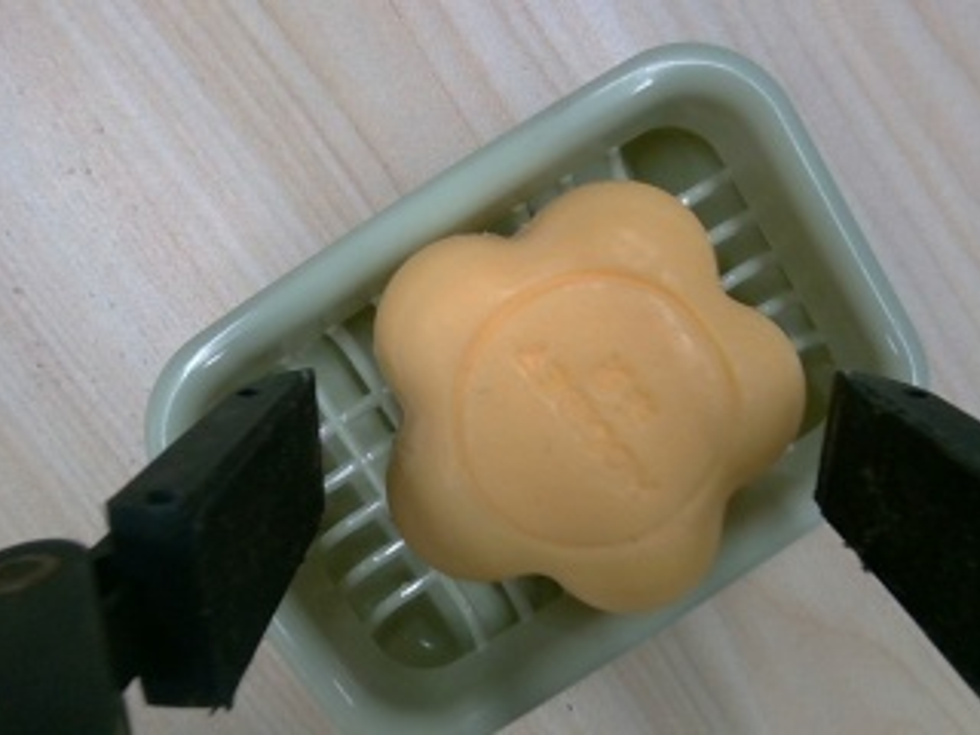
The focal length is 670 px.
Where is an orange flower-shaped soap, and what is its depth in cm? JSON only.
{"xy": [598, 387], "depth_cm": 7.5}
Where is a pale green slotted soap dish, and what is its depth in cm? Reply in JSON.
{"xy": [421, 650], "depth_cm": 13.1}
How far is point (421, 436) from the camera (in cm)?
7.7
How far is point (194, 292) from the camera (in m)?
0.137
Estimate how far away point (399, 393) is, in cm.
7.9
